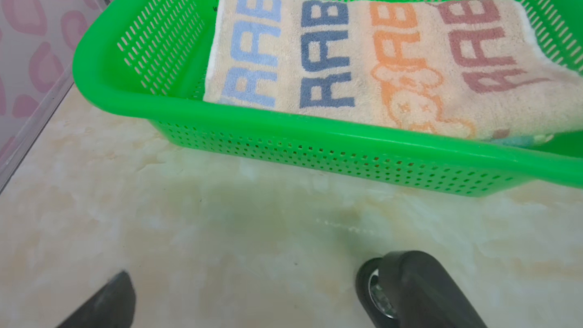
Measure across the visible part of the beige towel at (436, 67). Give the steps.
Actual span ≈ 26.6 cm
Edges: (208, 62), (570, 70)
Span in pixels = √((570 - 208)² + (70 - 62)²) = 362 px
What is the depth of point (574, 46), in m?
0.203
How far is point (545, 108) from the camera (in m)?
0.179
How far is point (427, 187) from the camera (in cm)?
22.2
